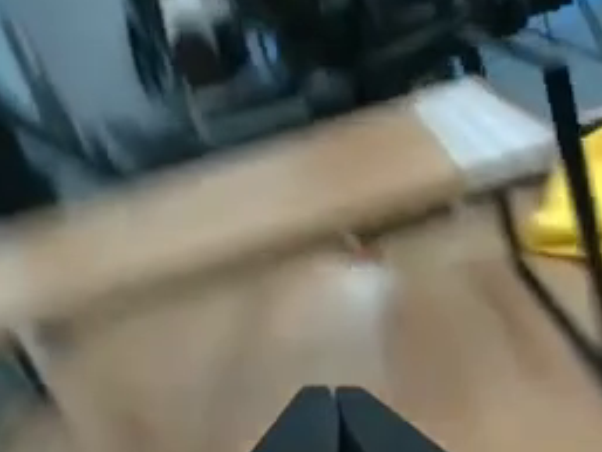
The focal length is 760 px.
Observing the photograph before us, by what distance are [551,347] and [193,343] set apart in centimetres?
29.1

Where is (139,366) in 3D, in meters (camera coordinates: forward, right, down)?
(0.611, -0.132, 0.114)

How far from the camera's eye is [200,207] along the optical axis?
1.393ft

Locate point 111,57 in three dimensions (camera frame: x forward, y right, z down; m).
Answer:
(3.278, -0.811, -0.713)

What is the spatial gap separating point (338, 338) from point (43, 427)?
238 millimetres

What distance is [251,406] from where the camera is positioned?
1.633 feet

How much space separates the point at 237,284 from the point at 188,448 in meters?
0.26

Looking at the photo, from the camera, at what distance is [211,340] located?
24.14 inches

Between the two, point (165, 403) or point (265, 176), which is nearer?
point (265, 176)

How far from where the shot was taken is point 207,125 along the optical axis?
1209mm

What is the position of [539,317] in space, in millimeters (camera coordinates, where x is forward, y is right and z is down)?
(485, 150, 58)

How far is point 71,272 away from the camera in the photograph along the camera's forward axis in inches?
15.31

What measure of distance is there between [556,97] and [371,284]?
296mm

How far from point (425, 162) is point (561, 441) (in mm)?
153

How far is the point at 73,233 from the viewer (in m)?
0.46

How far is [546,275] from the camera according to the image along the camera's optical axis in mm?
536

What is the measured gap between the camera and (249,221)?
377mm

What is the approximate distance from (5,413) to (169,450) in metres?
0.21

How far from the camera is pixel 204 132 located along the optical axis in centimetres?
117.2
